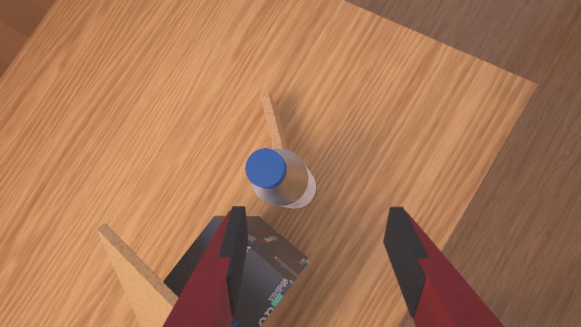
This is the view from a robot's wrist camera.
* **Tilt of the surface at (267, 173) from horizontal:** 0°
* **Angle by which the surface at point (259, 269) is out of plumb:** 90°
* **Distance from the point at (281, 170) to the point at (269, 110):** 16 cm
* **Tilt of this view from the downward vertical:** 14°
